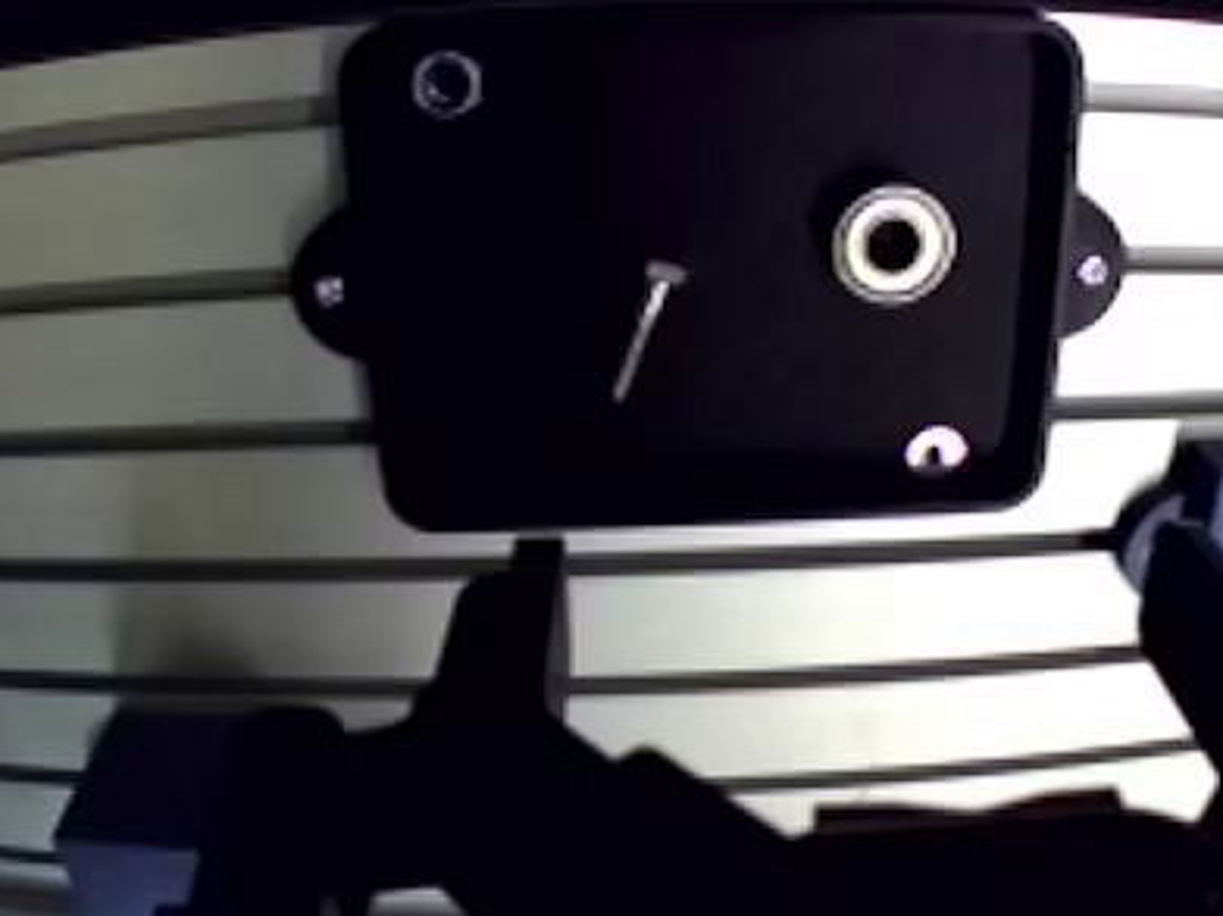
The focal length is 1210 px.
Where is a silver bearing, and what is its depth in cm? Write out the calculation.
Pixel: (896, 236)
Edge pixels: (894, 186), (894, 304)
Size in the image = 304 - 186 = 118 px
Real size ≈ 3.4 cm
Depth = focal length × real size / size in the image = 1210 × 3.4 / 118 = 34.9 cm
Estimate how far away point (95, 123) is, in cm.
32.4
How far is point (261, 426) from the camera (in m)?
0.366
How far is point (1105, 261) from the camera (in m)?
0.334
